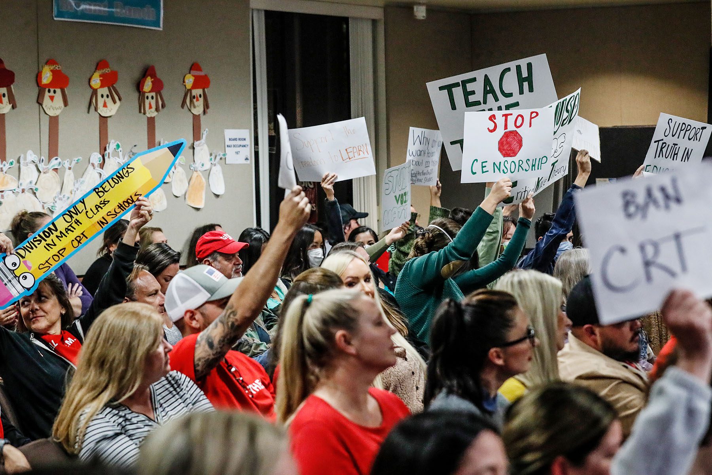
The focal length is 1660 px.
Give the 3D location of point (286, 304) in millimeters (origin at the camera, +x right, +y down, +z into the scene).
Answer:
(-242, 234, 5816)

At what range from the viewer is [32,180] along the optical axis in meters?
13.2

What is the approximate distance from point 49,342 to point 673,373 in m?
4.37

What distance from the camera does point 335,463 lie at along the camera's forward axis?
3740 millimetres

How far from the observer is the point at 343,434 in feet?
12.7

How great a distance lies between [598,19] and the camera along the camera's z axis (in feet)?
61.8

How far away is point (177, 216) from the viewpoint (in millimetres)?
15109

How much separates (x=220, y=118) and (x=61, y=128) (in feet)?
7.54

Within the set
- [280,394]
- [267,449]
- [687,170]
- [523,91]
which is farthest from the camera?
[523,91]

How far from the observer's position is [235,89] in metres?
15.9

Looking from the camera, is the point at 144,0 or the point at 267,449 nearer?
the point at 267,449

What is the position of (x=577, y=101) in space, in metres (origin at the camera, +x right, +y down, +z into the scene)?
(1.39, -0.86, 10.42)

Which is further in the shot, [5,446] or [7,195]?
[7,195]

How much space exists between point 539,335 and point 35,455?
1591mm

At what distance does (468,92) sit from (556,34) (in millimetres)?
8869

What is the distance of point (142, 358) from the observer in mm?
4801

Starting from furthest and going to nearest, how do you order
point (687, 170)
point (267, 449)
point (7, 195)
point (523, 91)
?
point (7, 195)
point (523, 91)
point (687, 170)
point (267, 449)

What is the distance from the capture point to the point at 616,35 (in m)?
18.8

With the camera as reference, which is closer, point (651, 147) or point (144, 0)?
point (651, 147)

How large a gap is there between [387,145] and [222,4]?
319 cm

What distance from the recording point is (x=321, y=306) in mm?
4344

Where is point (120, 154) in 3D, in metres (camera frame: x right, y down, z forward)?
(-2.04, -0.72, 14.39)

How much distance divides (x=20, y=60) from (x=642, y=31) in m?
8.05
